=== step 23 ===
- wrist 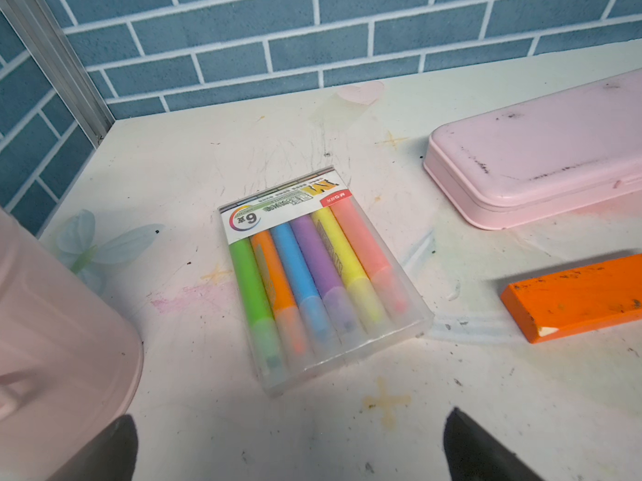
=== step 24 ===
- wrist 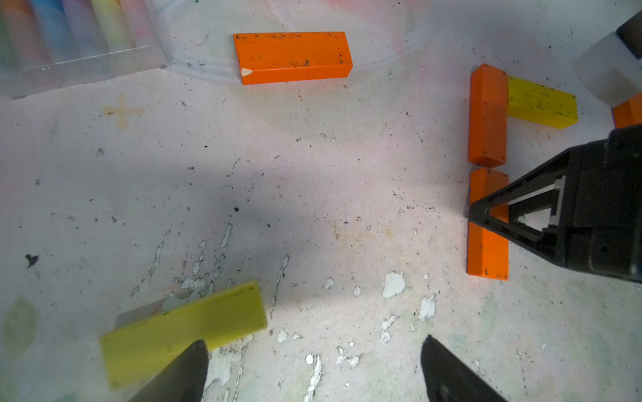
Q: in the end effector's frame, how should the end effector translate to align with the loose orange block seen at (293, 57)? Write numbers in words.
Left by one inch; up by four inches.
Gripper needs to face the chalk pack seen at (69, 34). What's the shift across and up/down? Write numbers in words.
Left by six inches; up by five inches.
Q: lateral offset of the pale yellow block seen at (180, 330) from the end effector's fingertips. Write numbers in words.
Left by three inches.
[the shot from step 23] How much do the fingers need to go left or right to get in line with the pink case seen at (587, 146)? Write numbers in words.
Right by eight inches.
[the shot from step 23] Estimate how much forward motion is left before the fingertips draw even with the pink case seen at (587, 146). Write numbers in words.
Six inches.
